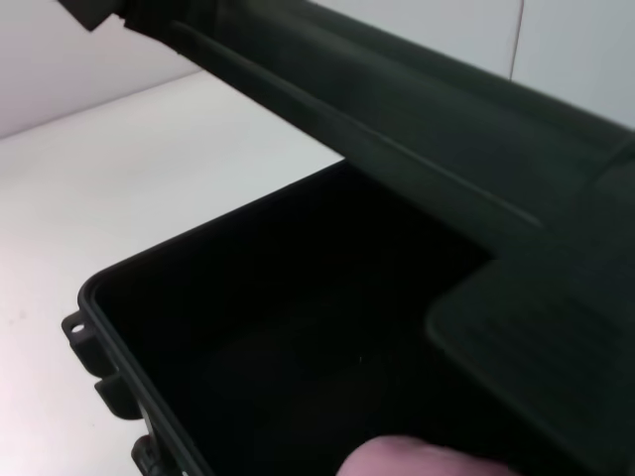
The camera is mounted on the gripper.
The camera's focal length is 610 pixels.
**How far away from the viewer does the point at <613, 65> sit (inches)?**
16.0 inches

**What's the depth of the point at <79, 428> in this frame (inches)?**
13.4 inches

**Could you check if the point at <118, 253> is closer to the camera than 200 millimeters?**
nope

